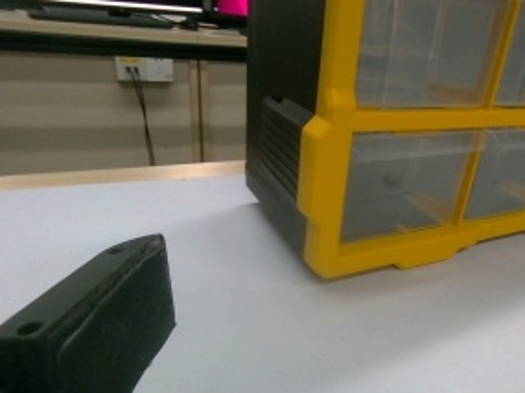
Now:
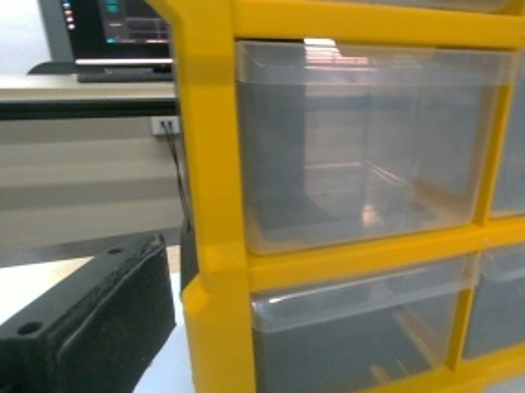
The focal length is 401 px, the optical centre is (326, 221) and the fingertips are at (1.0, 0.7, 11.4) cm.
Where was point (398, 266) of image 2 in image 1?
[435, 129]
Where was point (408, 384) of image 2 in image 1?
[424, 233]
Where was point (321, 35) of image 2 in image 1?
out of view
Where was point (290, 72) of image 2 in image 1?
out of view
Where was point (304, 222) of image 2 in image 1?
[383, 89]
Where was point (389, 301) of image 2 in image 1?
[428, 153]
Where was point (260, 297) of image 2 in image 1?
[356, 136]
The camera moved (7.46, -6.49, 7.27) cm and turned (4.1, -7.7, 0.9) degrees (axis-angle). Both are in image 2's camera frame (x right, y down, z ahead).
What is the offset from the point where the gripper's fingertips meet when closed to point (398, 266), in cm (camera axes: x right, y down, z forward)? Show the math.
In image 1: (435, 129)
Lens distortion: small
Corrected for the turn = (435, 129) rotated by (-4.1, 7.7, -0.9) degrees = (492, 153)
Shift in y = 153 − 266 = -113 px
Pixels from centre = 153 − 221 = -68 px
Depth = (focal length × move down − pixels from centre × move ahead) ÷ shift = (401 × (-6.49) − (-68) × 7.27) ÷ (-113) = (-2602.49 − (-494.36)) ÷ (-113) = -2108.13 ÷ (-113) = 18.7 cm
Right of the camera = (x − centre x) × depth ÷ focal length = (398 − 326) × 18.7 ÷ 401 = 3.4 cm
Down from the camera = (y − centre y) × depth ÷ focal length = (266 − 221) × 18.7 ÷ 401 = 2.1 cm
From the fingertips = (right, down, depth) − fingertips = (3.4, 2.1, 18.7) − (1.0, 0.7, 11.4) = (2.4, 1.4, 7.3) cm
Is that point where the fingertips would close? no
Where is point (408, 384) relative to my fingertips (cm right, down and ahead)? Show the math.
In image 1: (424, 233)
Lens distortion: small
Corrected for the turn = (424, 233) rotated by (-4.1, 7.7, -0.9) degrees = (484, 261)
Shift in y = 261 − 384 = -123 px
Pixels from centre = 261 − 221 = 40 px
Depth = (focal length × move down − pixels from centre × move ahead) ÷ shift = (401 × (-6.49) − 40 × 7.27) ÷ (-123) = (-2602.49 − 290.8) ÷ (-123) = -2893.29 ÷ (-123) = 23.5 cm
Right of the camera = (x − centre x) × depth ÷ focal length = (408 − 326) × 23.5 ÷ 401 = 4.8 cm
Down from the camera = (y − centre y) × depth ÷ focal length = (384 − 221) × 23.5 ÷ 401 = 9.6 cm
From the fingertips = (right, down, depth) − fingertips = (4.8, 9.6, 23.5) − (1.0, 0.7, 11.4) = (3.8, 8.9, 12.1) cm
Is that point where the fingertips would close? no
